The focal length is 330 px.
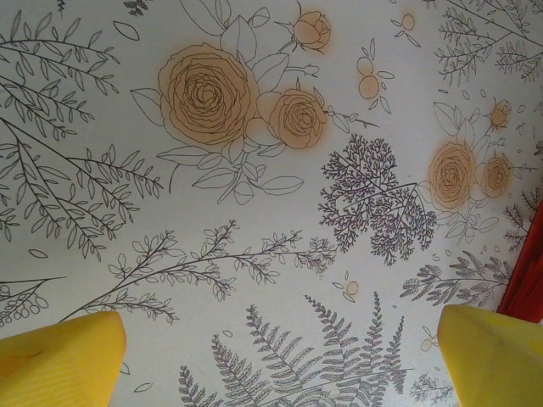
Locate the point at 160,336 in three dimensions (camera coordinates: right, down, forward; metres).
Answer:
(-0.046, 0.054, 0.134)

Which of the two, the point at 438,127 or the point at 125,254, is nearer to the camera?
the point at 125,254

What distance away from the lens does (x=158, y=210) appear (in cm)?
12.9

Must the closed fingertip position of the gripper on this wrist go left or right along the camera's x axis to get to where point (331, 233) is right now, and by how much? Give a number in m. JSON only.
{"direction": "right", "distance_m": 0.026}

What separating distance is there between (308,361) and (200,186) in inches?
4.08

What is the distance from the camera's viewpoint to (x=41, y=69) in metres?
0.108

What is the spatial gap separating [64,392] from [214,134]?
0.096 m

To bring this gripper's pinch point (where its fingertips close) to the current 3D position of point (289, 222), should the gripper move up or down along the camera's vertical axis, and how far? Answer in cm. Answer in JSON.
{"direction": "up", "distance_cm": 2.6}

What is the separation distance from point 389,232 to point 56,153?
15.6cm

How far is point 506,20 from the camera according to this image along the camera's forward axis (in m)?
0.200

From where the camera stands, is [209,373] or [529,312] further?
[529,312]

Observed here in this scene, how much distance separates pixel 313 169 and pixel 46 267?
11.3 cm

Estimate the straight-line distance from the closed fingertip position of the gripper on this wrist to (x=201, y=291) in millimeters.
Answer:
56

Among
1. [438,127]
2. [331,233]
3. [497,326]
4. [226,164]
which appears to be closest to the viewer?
[497,326]

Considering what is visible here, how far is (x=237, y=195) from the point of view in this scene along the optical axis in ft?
0.464

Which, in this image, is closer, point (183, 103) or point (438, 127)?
point (183, 103)

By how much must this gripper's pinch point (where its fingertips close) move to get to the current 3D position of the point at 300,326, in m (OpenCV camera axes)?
(0.011, 0.026, 0.068)

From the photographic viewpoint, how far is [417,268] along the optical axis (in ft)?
0.626

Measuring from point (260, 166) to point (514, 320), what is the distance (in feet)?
0.333

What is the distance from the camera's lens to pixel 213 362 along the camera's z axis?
14.5cm

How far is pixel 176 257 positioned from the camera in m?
0.133

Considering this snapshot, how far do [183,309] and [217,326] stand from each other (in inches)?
0.70

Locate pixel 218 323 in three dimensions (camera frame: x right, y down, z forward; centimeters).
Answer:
(-2.4, 5.2, 14.4)

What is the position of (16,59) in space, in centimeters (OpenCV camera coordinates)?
(-8.3, -4.7, 10.5)

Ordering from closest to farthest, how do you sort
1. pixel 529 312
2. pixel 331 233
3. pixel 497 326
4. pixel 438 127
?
pixel 497 326
pixel 331 233
pixel 438 127
pixel 529 312

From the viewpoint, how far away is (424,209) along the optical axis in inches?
7.40

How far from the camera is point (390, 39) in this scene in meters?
0.165
